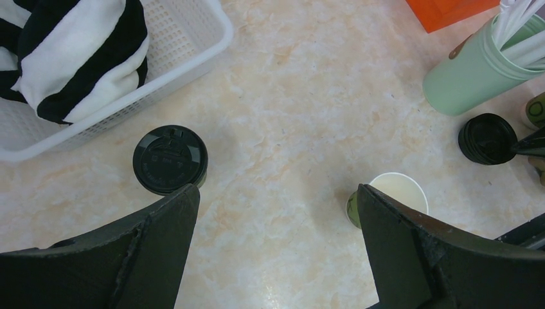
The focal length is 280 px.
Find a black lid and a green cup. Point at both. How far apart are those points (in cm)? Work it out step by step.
Black lid: at (171, 154), depth ≈ 33.9 cm
Green cup: at (477, 74), depth ≈ 43.0 cm
Difference in the image plane ≈ 46.1 cm
Depth difference = 43.0 - 33.9 = 9.1 cm
Distance = √(difference in the image plane² + depth difference²) = √(46.1² + 9.1²) = 47.0 cm
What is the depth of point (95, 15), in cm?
34.8
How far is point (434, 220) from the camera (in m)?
0.09
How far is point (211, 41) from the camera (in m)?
0.45
